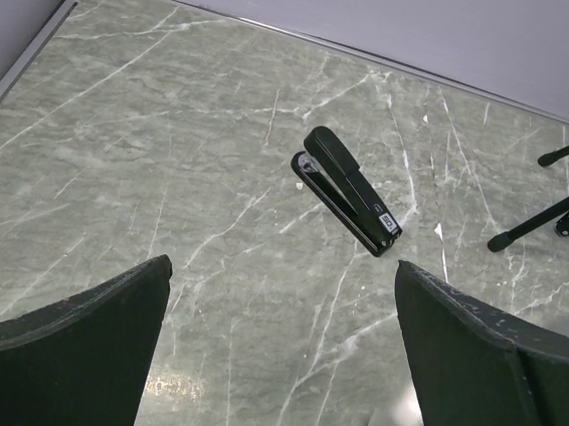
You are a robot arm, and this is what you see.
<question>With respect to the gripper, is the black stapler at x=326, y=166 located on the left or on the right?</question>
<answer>Right</answer>
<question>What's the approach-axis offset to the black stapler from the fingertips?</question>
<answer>0.236 m</answer>
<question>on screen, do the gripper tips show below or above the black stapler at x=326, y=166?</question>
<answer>Below</answer>
